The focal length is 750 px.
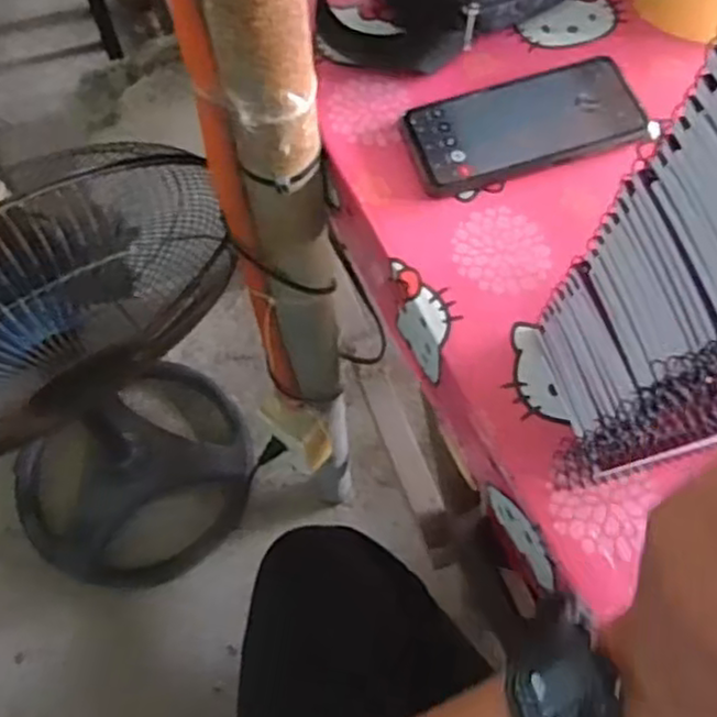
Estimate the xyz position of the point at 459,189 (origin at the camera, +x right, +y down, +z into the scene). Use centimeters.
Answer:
(6.9, -11.5, 51.3)

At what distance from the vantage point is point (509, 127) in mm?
530

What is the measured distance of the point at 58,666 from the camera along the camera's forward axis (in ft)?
3.878

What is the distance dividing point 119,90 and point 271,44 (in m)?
0.788

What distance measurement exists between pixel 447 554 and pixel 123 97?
787mm

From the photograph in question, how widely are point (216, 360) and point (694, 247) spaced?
3.856ft

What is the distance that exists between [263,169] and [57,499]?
92.3 centimetres

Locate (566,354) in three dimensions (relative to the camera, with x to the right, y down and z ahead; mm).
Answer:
(120, -2, 432)

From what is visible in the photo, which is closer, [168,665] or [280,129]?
[280,129]

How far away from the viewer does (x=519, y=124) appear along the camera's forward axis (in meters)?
0.530

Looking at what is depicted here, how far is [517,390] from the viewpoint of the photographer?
1.487 ft

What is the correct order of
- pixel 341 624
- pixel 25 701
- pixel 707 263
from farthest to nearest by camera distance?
pixel 25 701, pixel 341 624, pixel 707 263

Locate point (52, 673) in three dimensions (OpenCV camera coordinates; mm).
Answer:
(-488, 502, 1179)

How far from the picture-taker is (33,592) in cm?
121.8

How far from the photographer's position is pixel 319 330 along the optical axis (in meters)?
0.727

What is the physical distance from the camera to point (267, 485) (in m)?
1.311

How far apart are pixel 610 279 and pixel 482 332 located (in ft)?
0.384

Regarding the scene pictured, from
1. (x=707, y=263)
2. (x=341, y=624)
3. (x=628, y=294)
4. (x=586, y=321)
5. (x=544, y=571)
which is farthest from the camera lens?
(x=341, y=624)

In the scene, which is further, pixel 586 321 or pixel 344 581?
pixel 344 581

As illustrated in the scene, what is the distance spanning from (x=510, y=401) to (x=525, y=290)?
0.078 meters

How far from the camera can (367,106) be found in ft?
1.811

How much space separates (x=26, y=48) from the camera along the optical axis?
1.726 meters
